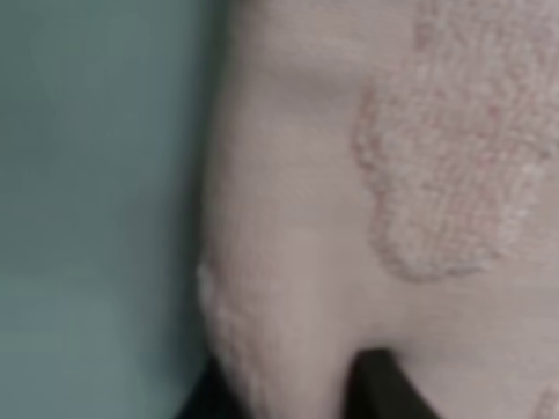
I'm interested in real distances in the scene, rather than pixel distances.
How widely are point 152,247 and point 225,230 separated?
0.049 feet

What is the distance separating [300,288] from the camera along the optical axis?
4.07 inches

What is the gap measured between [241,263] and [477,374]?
44 mm

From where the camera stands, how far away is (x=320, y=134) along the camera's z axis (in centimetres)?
9.9

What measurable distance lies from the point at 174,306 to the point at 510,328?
5.4 cm

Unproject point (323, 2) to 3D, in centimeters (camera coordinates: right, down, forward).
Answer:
(0.6, -2.7, 9.3)

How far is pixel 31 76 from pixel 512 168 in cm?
7.0

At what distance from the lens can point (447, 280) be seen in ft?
0.356

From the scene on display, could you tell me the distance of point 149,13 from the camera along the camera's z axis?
3.77 inches

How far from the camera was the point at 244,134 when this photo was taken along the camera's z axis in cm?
9.8

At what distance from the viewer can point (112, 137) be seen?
4.06 inches

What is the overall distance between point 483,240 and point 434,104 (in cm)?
2.2

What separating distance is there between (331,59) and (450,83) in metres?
0.018

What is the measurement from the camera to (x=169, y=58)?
98 mm

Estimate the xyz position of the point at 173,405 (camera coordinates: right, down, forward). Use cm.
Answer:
(-1.8, 3.3, 12.2)

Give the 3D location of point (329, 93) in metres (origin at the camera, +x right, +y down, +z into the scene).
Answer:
(0.007, -0.016, 0.097)

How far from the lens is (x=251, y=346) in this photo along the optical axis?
0.335 ft

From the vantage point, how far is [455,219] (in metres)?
0.105
